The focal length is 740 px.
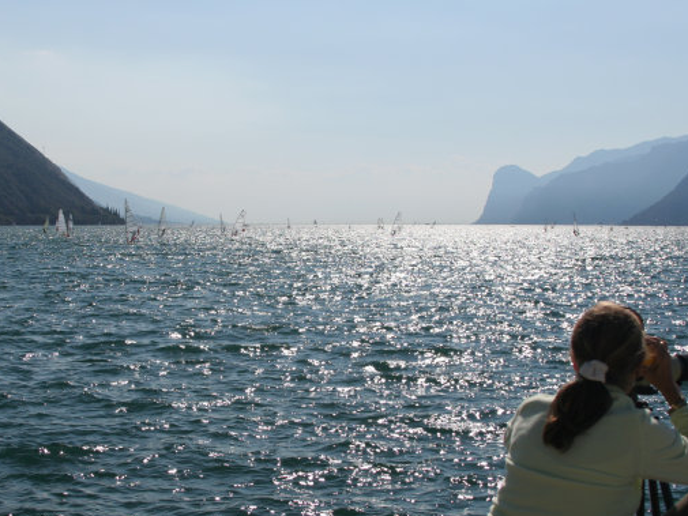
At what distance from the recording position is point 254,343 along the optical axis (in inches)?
913

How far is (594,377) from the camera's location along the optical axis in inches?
142

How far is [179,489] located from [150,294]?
29915 mm

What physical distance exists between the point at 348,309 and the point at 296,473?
73.3 feet

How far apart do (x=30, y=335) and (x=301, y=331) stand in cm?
898

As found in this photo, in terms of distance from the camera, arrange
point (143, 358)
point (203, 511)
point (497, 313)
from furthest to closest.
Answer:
point (497, 313)
point (143, 358)
point (203, 511)

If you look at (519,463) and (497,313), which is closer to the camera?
(519,463)

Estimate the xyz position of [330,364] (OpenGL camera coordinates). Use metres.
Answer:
(-0.37, -2.88, -19.90)

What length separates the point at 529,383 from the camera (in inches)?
692

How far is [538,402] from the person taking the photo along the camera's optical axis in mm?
3991

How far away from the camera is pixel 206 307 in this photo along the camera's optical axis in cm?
3350

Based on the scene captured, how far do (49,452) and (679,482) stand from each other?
34.0ft

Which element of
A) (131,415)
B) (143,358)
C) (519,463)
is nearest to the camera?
(519,463)

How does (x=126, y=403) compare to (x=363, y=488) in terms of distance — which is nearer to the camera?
(x=363, y=488)

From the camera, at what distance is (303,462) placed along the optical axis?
11400 mm

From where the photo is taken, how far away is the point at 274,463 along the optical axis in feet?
37.1

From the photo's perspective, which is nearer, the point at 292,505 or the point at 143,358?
the point at 292,505

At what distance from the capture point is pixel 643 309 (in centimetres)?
3289

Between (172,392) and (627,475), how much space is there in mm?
13716

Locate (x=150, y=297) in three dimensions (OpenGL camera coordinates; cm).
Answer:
(-987, -203, -3752)

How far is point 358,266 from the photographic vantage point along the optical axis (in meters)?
69.1

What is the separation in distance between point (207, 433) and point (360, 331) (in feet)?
44.8

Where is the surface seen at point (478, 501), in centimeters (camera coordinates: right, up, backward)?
(182, -330, -990)
